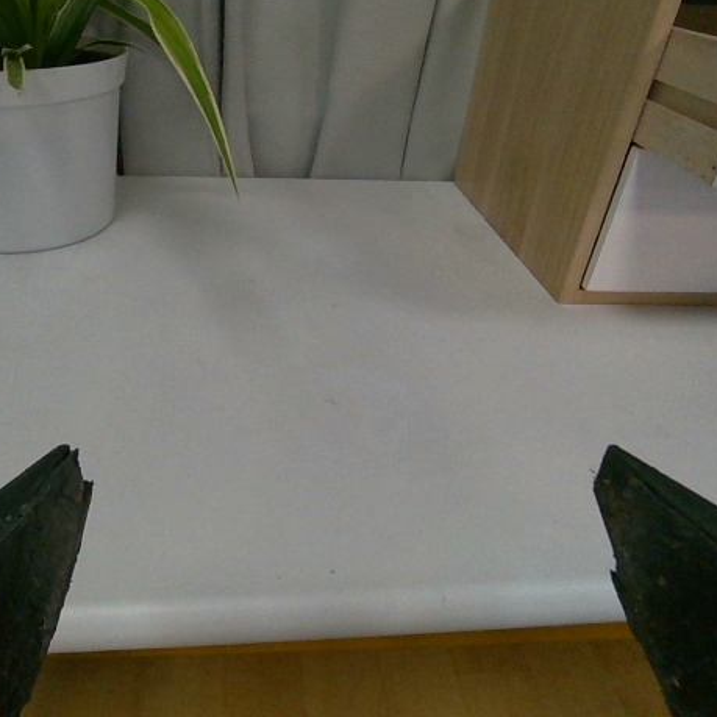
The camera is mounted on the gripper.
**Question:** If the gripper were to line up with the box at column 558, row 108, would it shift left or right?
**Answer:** Right.

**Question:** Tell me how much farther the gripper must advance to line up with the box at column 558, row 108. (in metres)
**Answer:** 0.387 m.

